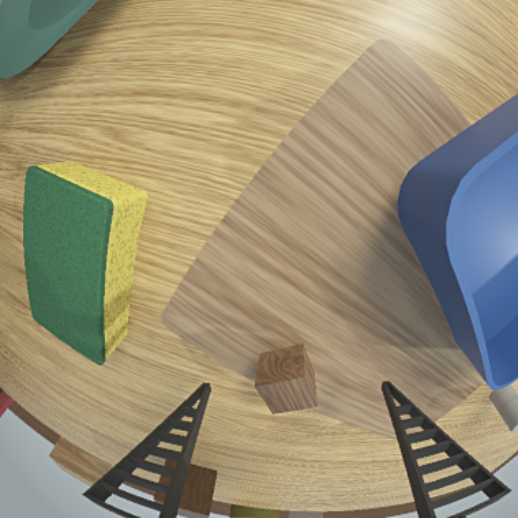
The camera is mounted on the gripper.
Along the approach axis only, how far from the fingertips to the cube at (286, 379)?
About 0.7 centimeters
I'm aiming for point (476, 96): left or right from here?
Right
Please give the horizontal and the vertical move that line up the jaws with point (241, 321).
3.0 centimeters left, 1.9 centimeters up
Where does the cube at (194, 491) sit, left or right, with respect to the gripper?
Left
In the image seen by the wrist camera, must the arm shift upward or downward to aim at the sponge at (81, 254)?
Up
To get the cube at (194, 491) straight ahead of the gripper, up or down in its camera view?
Down
How far ahead of your fingertips is the cylinder at (511, 408), counting only the way the gripper faces?
About 0.5 centimeters
Tell me how to nudge the arm so it's aiming right at the cube at (286, 379).
0.5 centimeters left, 0.0 centimeters up
